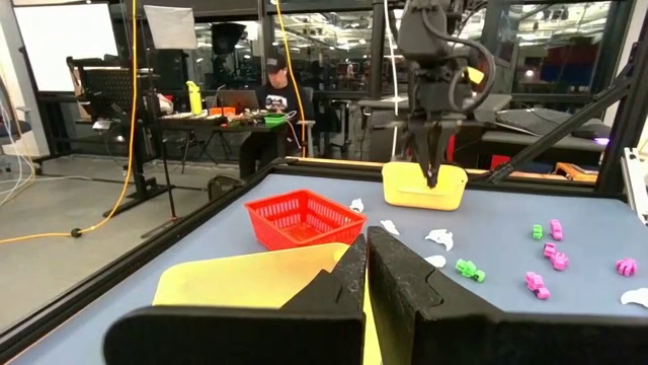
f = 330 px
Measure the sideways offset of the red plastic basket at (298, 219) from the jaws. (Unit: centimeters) left: 5.9
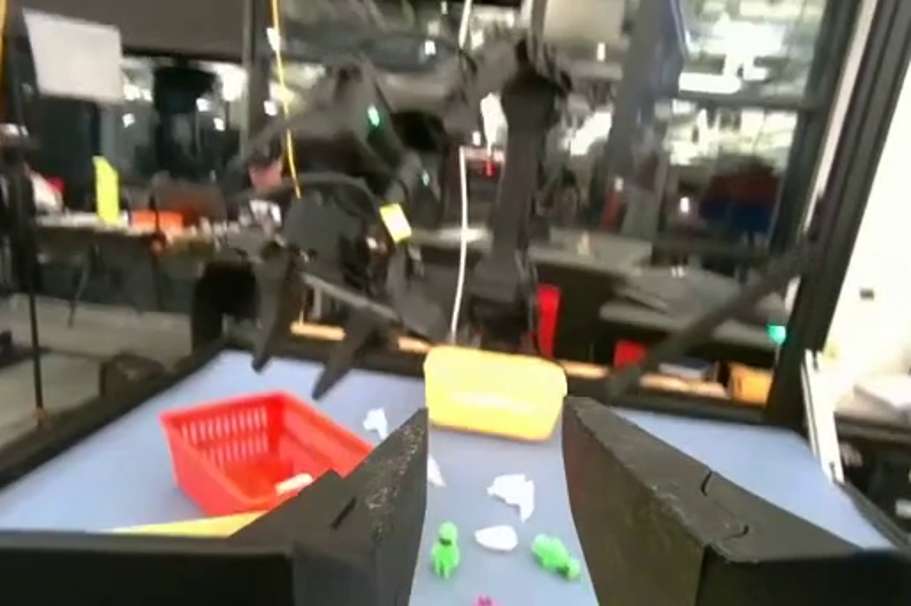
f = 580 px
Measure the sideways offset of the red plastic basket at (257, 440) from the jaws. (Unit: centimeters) left: 16.5
